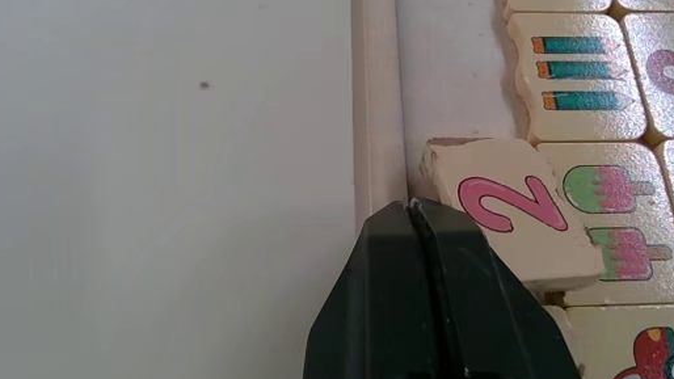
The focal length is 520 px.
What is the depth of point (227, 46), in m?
0.125
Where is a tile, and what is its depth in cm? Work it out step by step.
Position in the image: (613, 182)
Opposite edges: (602, 144), (629, 303)
Size in pixels = √((629 − 602)² + (303 − 144)²) = 161 px
Real size ≈ 3.4 cm
Distance from the camera = focal length × real size / size in pixels = 520 × 3.4 / 161 = 11.0 cm
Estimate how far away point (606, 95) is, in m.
0.118
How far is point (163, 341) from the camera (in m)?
0.097
